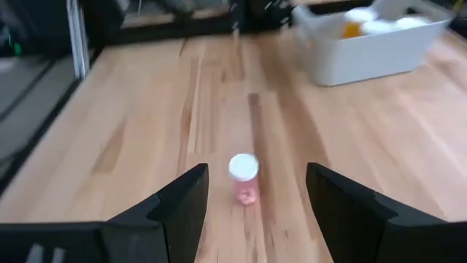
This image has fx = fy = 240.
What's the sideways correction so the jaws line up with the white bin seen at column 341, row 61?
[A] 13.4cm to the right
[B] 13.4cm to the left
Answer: A
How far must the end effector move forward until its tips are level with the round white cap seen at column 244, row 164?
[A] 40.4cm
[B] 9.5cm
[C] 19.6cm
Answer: B
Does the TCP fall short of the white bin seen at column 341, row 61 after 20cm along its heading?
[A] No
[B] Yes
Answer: B
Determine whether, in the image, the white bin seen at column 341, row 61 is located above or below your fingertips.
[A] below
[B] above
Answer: B
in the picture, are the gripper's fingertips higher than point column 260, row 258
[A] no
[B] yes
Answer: B
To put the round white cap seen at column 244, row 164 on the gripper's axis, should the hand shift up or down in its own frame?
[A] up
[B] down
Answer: B
